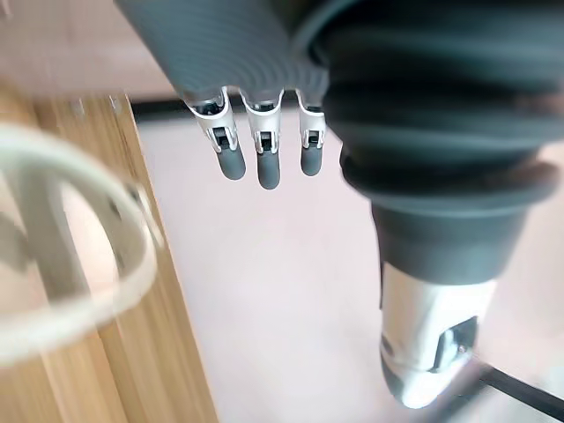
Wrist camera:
[request] How far from the camera would you say the spot at pixel (174, 69) is (centimetres)? Digits only.
[reply] 7.7
[request] Okay, the spot at pixel (27, 256) versus the spot at pixel (77, 210): which one's closer to the camera?
[reply] spot at pixel (27, 256)
[request] Which is more close to camera, the spot at pixel (11, 251) or the spot at pixel (103, 341)?
[reply] spot at pixel (11, 251)
